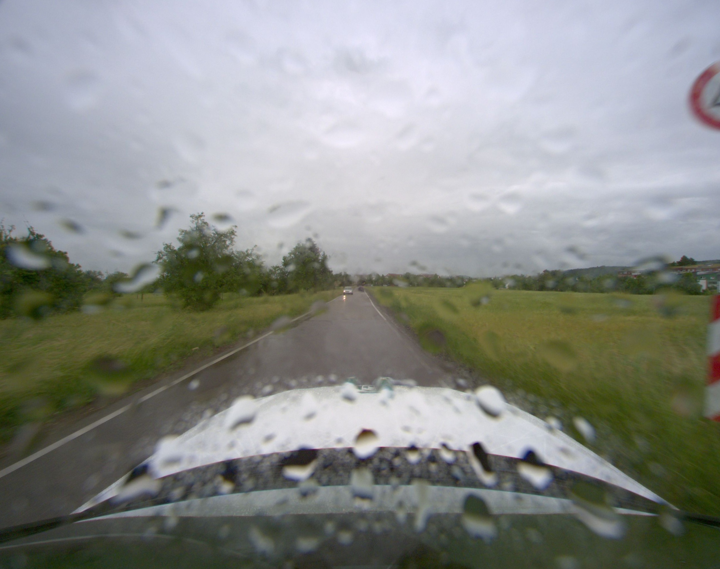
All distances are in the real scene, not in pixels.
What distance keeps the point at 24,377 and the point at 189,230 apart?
1322 centimetres

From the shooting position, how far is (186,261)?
1421 cm

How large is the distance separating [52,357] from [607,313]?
57.6 ft

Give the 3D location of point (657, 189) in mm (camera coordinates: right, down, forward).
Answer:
(2541, -799, 2338)

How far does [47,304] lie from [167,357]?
14798 mm

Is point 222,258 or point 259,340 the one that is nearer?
point 259,340

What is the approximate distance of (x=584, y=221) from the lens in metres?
2.56

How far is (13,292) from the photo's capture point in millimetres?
13431

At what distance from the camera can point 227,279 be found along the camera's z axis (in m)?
14.4

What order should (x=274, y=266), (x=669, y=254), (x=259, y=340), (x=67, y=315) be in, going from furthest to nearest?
1. (x=274, y=266)
2. (x=67, y=315)
3. (x=259, y=340)
4. (x=669, y=254)

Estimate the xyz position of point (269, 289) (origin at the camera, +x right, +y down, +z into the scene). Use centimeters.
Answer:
(-2054, 129, 5790)

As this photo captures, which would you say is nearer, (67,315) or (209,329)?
(209,329)

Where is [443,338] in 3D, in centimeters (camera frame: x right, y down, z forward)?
(206, 144, 707)

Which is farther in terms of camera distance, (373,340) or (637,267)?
(373,340)

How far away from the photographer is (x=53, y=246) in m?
14.7

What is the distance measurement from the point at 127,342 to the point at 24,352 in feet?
4.84

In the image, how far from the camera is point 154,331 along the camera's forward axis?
22.9 ft

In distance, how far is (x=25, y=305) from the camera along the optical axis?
13352 millimetres

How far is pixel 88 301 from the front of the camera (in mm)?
16531

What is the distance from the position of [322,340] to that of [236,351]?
2289 mm

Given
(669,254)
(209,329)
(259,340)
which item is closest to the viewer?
(669,254)

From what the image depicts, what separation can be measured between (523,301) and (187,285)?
73.2 feet

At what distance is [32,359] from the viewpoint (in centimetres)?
493
